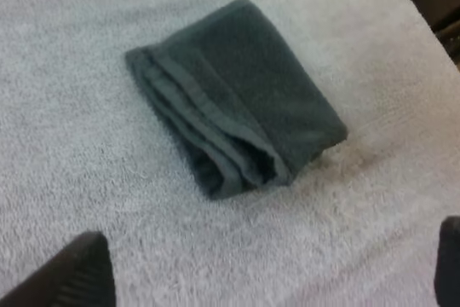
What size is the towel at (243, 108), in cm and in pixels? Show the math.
True span ≈ 14.9 cm
Edge pixels: (192, 25), (288, 183)
Apparent span = √((288 - 192)² + (183 - 25)²) = 185 px
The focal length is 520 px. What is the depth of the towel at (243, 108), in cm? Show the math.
Depth = focal length · true span / apparent span = 520 · 14.9 / 185 = 41.9 cm
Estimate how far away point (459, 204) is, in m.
0.539
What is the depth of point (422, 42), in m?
0.632
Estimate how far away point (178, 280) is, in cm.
36.4
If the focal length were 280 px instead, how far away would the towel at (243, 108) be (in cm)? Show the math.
Depth = focal length · true span / apparent span = 280 · 14.9 / 185 = 22.6 cm
